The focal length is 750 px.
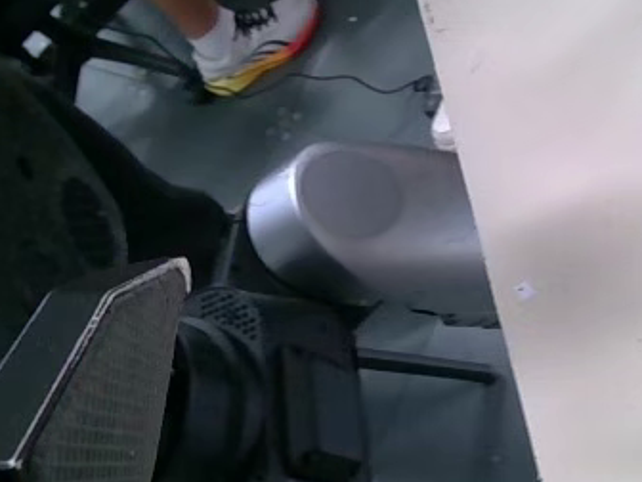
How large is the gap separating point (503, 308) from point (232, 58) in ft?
4.403

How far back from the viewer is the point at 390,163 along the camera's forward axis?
39.8 centimetres

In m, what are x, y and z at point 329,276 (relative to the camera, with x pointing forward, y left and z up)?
(0.355, -0.005, -0.017)

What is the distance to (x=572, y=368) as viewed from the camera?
0.518 feet

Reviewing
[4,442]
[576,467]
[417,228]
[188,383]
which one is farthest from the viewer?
[417,228]

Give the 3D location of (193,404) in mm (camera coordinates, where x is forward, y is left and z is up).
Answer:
(236, 39, -51)

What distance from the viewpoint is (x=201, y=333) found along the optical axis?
25.8 centimetres

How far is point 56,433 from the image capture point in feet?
0.216

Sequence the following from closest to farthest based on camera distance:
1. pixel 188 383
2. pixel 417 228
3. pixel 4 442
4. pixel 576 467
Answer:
1. pixel 4 442
2. pixel 576 467
3. pixel 188 383
4. pixel 417 228

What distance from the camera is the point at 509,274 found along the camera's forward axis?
0.581 ft

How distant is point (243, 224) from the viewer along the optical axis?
13.97 inches

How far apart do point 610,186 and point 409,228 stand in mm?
218

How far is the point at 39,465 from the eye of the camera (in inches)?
2.48

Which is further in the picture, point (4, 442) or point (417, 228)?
point (417, 228)

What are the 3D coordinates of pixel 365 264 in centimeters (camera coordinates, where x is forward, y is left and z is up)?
(36.4, -2.3, -1.2)

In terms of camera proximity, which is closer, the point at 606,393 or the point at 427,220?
the point at 606,393

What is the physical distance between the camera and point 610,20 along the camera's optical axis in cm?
18.1

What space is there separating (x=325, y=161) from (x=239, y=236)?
5.6 centimetres

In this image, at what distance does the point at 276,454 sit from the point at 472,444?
0.662 meters

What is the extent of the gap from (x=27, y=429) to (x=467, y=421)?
2.841 ft

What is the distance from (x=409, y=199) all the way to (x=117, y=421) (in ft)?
1.056

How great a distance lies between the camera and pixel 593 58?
18.1 cm

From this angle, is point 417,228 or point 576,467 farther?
point 417,228
